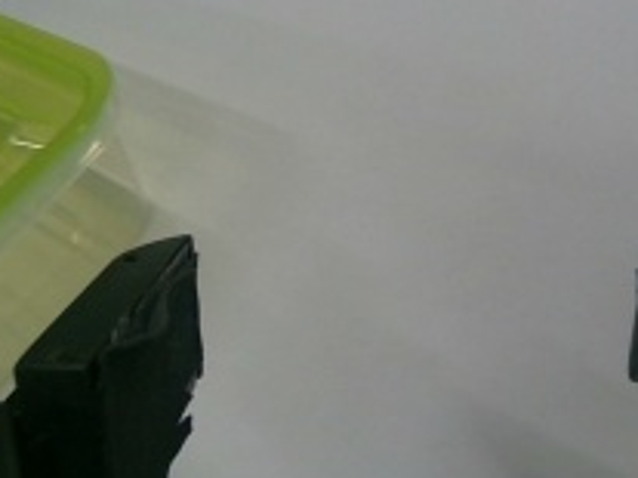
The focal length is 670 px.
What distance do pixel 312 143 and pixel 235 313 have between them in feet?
0.207

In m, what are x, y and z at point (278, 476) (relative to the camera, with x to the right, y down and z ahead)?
(-0.009, 0.056, 0.158)

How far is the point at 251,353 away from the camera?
180mm

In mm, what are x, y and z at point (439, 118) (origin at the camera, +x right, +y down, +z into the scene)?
(38, -38, 208)

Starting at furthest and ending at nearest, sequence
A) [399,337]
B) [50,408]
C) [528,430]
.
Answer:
[399,337]
[528,430]
[50,408]

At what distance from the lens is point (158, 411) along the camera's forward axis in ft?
0.275

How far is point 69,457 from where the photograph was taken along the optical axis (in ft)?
0.229

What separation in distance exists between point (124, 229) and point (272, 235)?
0.052 meters

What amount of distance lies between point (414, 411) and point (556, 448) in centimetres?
3.3

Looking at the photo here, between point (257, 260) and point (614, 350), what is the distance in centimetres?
10.0

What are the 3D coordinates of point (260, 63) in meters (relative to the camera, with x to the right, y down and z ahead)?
(-0.021, -0.065, 0.250)

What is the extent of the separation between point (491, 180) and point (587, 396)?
6.8 cm

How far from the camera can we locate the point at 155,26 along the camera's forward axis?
0.284 m

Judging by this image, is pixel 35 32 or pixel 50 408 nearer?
pixel 50 408

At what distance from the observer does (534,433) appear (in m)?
0.146

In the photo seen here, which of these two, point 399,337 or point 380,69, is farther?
point 380,69

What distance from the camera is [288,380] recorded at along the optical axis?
0.172m

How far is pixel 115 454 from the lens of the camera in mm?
71

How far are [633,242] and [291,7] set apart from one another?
0.536ft

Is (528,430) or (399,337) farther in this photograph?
(399,337)

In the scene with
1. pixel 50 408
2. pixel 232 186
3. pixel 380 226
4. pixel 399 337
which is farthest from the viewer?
pixel 232 186

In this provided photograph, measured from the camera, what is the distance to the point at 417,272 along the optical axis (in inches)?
7.04

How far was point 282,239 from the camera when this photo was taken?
199 mm
